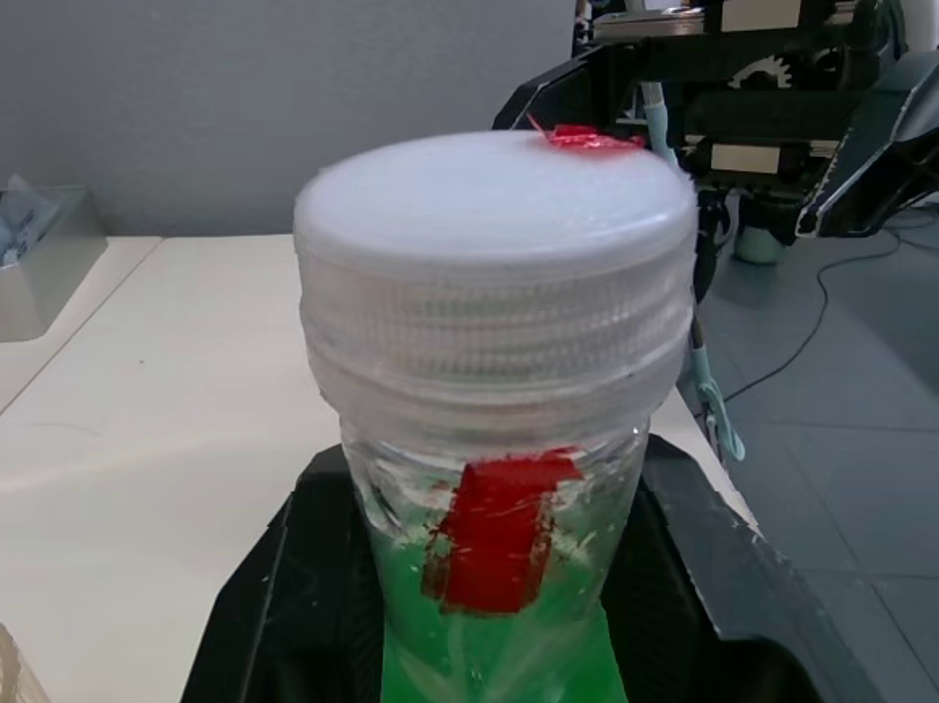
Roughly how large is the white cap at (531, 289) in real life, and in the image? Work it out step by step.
Real size ≈ 3.4 cm
Opposite edges: (303, 289), (689, 289)
Apparent size = 689 − 303 = 386 px
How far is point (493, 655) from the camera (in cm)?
7.1
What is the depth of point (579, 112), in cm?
18.0
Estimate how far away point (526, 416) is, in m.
0.05
